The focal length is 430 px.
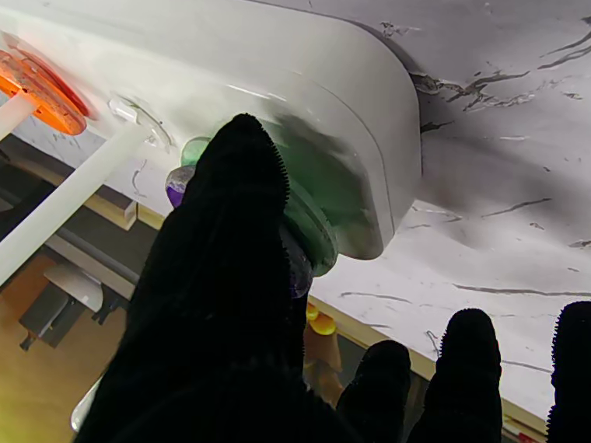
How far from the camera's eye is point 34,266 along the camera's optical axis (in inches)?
35.16

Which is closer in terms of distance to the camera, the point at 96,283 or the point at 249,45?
the point at 249,45

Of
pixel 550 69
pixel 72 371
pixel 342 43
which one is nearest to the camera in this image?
pixel 550 69

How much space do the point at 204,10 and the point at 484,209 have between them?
11.4cm

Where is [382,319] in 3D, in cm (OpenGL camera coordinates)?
(7.3, -8.1, -34.9)

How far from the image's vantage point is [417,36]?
10.5 centimetres

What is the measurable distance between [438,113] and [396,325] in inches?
9.75

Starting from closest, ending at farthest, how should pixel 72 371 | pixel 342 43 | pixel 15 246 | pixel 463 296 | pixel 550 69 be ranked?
pixel 550 69 < pixel 342 43 < pixel 15 246 < pixel 463 296 < pixel 72 371

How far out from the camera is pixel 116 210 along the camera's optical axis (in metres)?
0.908

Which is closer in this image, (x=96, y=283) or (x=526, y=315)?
(x=526, y=315)

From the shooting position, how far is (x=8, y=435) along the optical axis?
76.0 centimetres

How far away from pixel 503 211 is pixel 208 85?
103mm

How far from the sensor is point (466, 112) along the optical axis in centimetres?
11.5

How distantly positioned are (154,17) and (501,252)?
14.9cm

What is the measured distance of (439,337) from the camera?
0.295 meters

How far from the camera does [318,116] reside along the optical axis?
103 millimetres

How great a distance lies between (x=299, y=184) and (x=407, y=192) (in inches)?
1.43

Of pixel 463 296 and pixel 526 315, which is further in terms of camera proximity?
pixel 463 296

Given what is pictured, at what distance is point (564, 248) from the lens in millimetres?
135

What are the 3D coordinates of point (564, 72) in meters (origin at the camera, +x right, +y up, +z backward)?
(0.060, 0.033, -0.087)

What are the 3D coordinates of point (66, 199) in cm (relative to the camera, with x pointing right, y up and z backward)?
(-8.7, 0.9, -17.4)

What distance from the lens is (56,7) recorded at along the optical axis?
159mm

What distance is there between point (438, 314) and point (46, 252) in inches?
33.93
